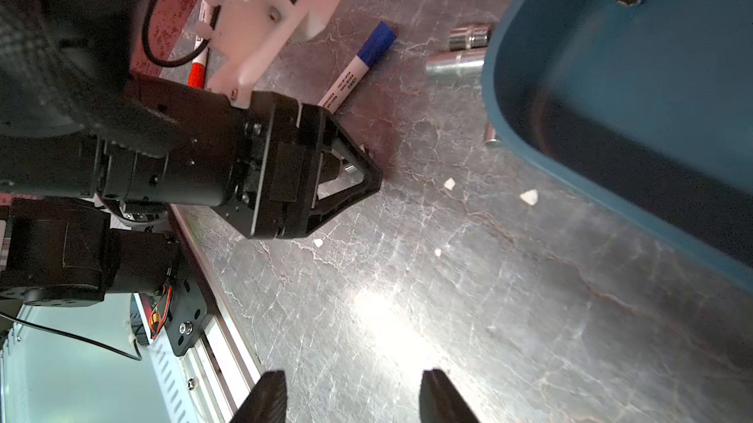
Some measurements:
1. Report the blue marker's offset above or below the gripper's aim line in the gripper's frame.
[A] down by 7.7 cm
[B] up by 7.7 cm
B
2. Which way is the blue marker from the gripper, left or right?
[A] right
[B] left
A
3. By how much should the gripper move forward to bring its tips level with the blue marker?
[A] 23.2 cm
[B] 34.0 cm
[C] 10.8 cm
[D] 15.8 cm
A
